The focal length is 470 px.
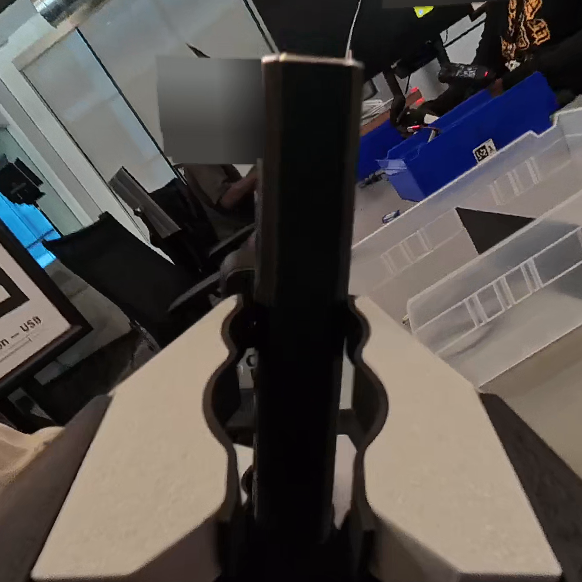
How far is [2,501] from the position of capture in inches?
2.74

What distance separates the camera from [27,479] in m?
0.07

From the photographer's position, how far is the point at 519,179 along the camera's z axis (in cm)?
53.2

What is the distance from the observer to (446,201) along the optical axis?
0.53 metres

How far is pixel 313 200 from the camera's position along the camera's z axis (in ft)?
0.39

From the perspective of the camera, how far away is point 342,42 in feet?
12.12

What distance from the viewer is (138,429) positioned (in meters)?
0.08

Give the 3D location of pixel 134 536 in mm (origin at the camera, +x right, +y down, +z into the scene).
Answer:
(-22, 35, 64)

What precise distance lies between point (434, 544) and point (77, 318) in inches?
31.32

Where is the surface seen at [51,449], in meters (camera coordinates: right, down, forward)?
(-0.041, 0.028, 0.080)

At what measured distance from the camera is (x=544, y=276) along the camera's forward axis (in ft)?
1.13

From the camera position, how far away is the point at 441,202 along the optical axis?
530mm

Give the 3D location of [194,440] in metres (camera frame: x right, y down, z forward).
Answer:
(-0.017, 0.027, 0.081)
